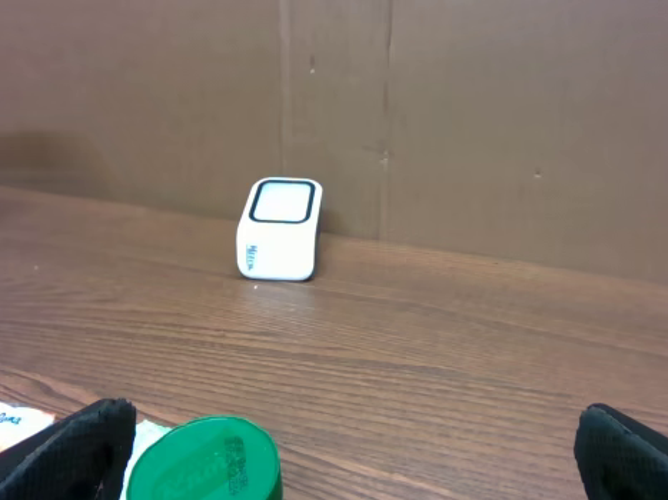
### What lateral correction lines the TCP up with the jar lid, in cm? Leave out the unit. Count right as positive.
-6.6

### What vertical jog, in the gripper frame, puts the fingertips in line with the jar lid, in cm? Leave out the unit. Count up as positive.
-10.3

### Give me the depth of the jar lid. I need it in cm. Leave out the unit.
20.7

